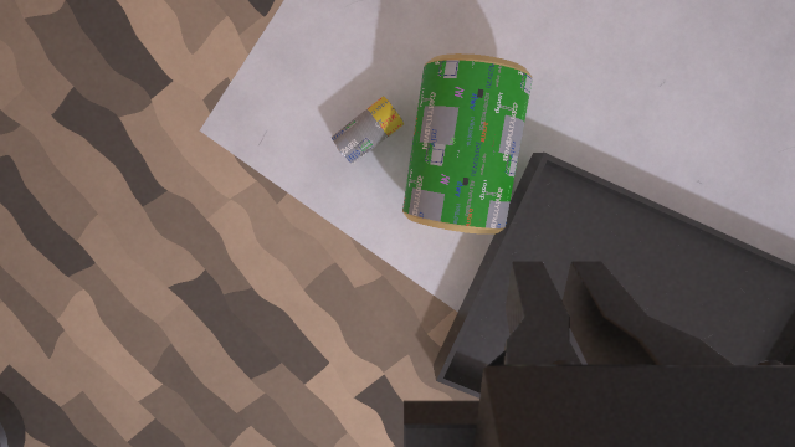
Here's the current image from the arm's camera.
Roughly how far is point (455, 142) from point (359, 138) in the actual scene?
78mm
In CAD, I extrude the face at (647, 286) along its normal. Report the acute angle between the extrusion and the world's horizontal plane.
90 deg
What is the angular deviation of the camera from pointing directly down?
8 deg
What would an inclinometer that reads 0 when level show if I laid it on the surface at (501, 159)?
32 deg
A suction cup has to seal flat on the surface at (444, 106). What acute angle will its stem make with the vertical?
37 deg
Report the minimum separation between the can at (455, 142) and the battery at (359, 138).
12mm
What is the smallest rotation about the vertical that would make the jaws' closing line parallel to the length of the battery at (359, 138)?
37 deg
